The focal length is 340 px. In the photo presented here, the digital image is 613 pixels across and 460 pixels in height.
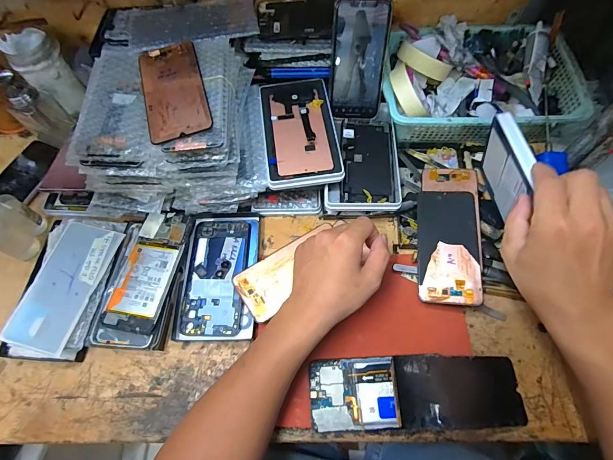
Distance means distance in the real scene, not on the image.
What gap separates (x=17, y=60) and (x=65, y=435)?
50.8 centimetres

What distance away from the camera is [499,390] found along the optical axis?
363 millimetres

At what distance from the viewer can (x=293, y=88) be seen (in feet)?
1.635

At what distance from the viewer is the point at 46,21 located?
0.519m

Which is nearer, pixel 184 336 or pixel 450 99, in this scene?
pixel 184 336

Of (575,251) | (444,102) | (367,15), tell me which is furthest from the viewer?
(444,102)

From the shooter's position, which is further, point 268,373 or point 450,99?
point 450,99

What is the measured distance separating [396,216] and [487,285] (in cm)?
14.2

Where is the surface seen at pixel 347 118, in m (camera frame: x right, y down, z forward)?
(0.061, -0.166, 0.509)

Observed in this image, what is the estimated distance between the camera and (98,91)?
1.346 feet

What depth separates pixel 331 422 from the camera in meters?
0.349

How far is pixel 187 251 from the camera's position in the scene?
0.447 m

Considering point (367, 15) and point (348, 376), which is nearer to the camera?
point (348, 376)

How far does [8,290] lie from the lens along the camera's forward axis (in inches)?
17.01

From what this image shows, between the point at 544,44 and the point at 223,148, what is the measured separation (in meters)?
0.485

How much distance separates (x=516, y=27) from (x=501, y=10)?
3.7 cm

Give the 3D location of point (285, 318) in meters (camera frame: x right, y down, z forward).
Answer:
(-0.021, 0.092, 0.344)

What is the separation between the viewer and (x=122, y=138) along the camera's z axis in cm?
38.9

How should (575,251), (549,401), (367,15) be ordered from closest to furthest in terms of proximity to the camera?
1. (575,251)
2. (549,401)
3. (367,15)

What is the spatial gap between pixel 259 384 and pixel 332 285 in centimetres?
11.8

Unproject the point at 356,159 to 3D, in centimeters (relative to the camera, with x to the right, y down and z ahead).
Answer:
(7.0, -9.8, 47.8)

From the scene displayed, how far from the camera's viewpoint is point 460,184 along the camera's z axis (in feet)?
1.501

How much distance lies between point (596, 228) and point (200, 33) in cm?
48.2
